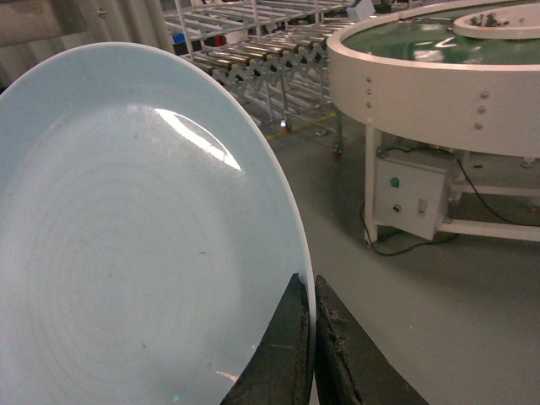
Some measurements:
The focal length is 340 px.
Q1. distance from camera to the blue tray located at <126, 245> (centimeters)? Round it.
A1. 13 centimetres

Q2. Is pixel <172, 136> farther from the camera than pixel <258, 318>, or is it the other way around?
A2. pixel <172, 136>

Q3. Estimate the distance from the camera to pixel <56, 232>. I need it in centimeters. Round it.
A3. 14 centimetres

Q4. Need depth of pixel <66, 172> from the camera. I need it in centimeters. Round it.
A4. 14 centimetres

Q5. At what distance from the camera does pixel <167, 131> appear (centimeters)? Round it.
A5. 13 centimetres

